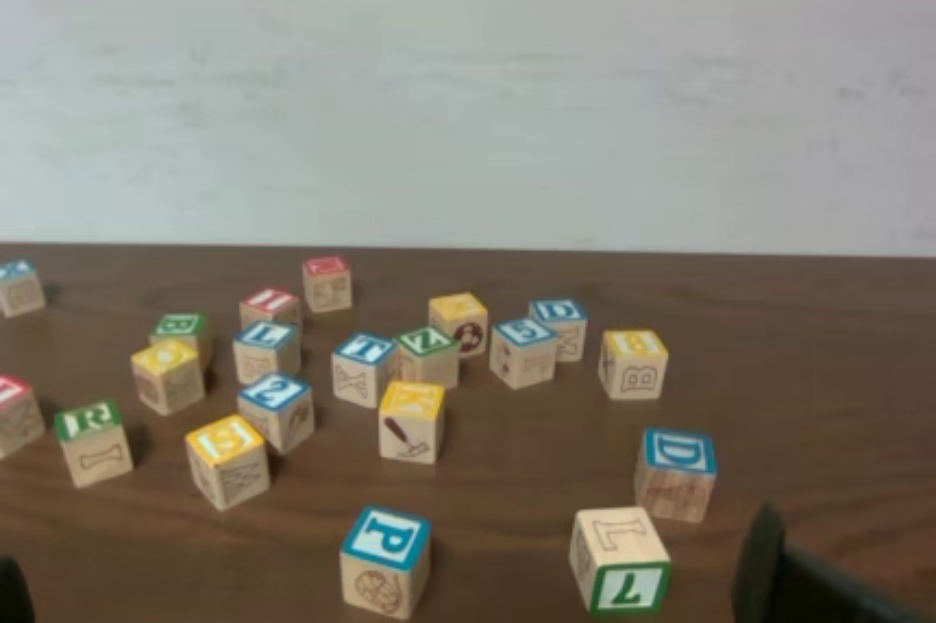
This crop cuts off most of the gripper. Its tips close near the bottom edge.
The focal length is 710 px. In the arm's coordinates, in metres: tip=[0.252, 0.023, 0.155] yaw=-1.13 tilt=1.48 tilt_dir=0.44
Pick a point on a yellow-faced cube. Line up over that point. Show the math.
Yellow-faced cube: pixel (225, 447)
Going straight down, the gripper lands: below the picture
Error right in the picture ≈ -0.080 m
Error up in the picture ≈ 0.212 m
Picture right, in the arm's axes = (cos(yaw), sin(yaw)) = (cos(-1.13), sin(-1.13)) = (0.427, -0.904)
Picture up, in the arm's axes = (-sin(yaw), cos(yaw)) = (0.904, 0.427)
Move = error right × picture right + error up × picture up = -0.080 × (0.427, -0.904) + 0.212 × (0.904, 0.427) = (0.157, 0.163) m
Target = tip + move = (0.252, 0.023) + (0.157, 0.163) = (0.409, 0.186) m
Distance to move = √(0.157² + 0.163²) = 0.226 m
Lined up already (within 0.02 m)? 0.226 ≥ 0.02, so no
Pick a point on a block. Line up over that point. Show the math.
Block: pixel (386, 552)
Going straight down, the gripper lands: below the picture
Error right in the picture ≈ -0.002 m
Error up in the picture ≈ 0.145 m
Picture right, in the arm's axes = (cos(yaw), sin(yaw)) = (cos(-1.13), sin(-1.13)) = (0.427, -0.904)
Picture up, in the arm's axes = (-sin(yaw), cos(yaw)) = (0.904, 0.427)
Move = error right × picture right + error up × picture up = -0.002 × (0.427, -0.904) + 0.145 × (0.904, 0.427) = (0.130, 0.064) m
Target = tip + move = (0.252, 0.023) + (0.130, 0.064) = (0.382, 0.087) m
Distance to move = √(0.130² + 0.064²) = 0.145 m
Lined up already (within 0.02 m)? 0.145 ≥ 0.02, so no
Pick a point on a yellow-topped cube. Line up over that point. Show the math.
Yellow-topped cube: pixel (414, 399)
Going straight down, the gripper lands: below the picture
Error right in the picture ≈ 0.014 m
Error up in the picture ≈ 0.248 m
Picture right, in the arm's axes = (cos(yaw), sin(yaw)) = (cos(-1.13), sin(-1.13)) = (0.427, -0.904)
Picture up, in the arm's axes = (-sin(yaw), cos(yaw)) = (0.904, 0.427)
Move = error right × picture right + error up × picture up = 0.014 × (0.427, -0.904) + 0.248 × (0.904, 0.427) = (0.230, 0.093) m
Target = tip + move = (0.252, 0.023) + (0.230, 0.093) = (0.482, 0.116) m
Distance to move = √(0.230² + 0.093²) = 0.248 m
Lined up already (within 0.02 m)? 0.248 ≥ 0.02, so no
